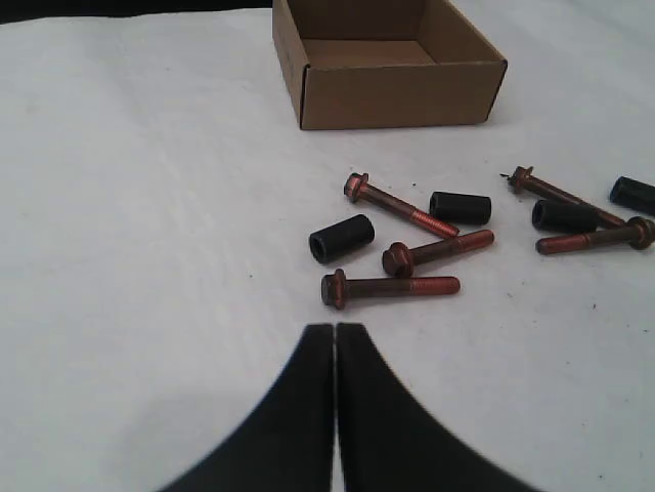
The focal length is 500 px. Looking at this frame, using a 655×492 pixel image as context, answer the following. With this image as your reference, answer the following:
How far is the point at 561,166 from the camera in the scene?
0.367 m

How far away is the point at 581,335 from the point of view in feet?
0.849

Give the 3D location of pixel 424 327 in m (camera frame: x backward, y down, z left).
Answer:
(-0.252, 0.052, -0.048)

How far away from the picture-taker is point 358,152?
35.3 centimetres

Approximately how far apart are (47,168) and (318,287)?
183mm

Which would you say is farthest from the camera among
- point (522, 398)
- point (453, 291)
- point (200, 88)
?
point (200, 88)

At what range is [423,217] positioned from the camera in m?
0.297

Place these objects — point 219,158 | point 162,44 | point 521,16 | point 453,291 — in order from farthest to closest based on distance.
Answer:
point 521,16 → point 162,44 → point 219,158 → point 453,291

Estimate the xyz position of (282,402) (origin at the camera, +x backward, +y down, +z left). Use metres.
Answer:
(-0.082, 0.029, 0.007)

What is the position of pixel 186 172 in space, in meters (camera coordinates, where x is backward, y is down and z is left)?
(-0.319, -0.032, 0.089)

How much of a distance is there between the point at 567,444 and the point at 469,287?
8.6 centimetres

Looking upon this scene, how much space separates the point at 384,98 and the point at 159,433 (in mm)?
254

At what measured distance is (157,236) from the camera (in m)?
0.278

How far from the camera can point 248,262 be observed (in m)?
0.271

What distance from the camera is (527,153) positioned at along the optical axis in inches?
14.74

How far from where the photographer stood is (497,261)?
0.290m

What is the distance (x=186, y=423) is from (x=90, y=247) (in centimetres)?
11.4

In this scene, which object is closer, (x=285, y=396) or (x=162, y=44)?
(x=285, y=396)

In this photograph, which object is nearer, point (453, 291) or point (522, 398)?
point (522, 398)

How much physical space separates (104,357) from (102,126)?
181 millimetres

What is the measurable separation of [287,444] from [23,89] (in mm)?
383

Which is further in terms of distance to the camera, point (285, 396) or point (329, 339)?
point (329, 339)

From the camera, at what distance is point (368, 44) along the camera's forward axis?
473 millimetres
